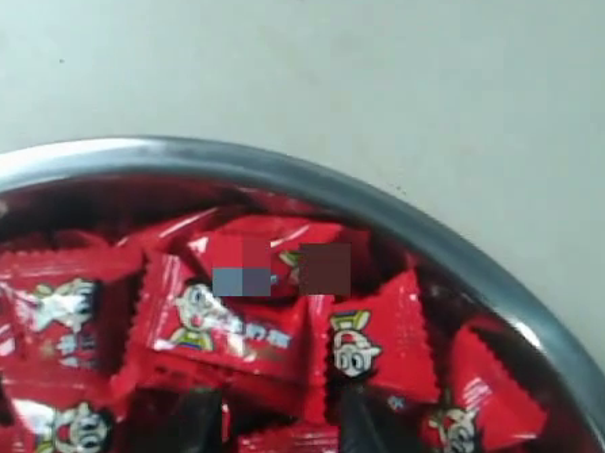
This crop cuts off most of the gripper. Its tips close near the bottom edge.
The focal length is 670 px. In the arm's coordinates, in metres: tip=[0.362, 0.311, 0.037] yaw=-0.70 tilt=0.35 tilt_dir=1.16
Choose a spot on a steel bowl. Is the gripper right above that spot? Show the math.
Steel bowl: pixel (99, 180)
Spot straight below the gripper: (291, 402)
Gap right in the picture ~ -0.043 m
Gap up in the picture ~ 0.048 m
Picture right, in the arm's axes = (cos(yaw), sin(yaw)) = (cos(-0.70), sin(-0.70)) = (0.765, -0.644)
Picture up, in the arm's axes = (-sin(yaw), cos(yaw)) = (0.644, 0.765)
Move = gap right * picture right + gap up * picture up = -0.043 * (0.765, -0.644) + 0.048 * (0.644, 0.765) = (-0.002, 0.064) m
Target = tip + move = (0.362, 0.311) + (-0.002, 0.064) = (0.360, 0.375) m
Distance to move = sqrt((-0.002)**2 + 0.064**2) = 0.064 m
Lined up (within 0.02 m)? 0.064 >= 0.02, so no
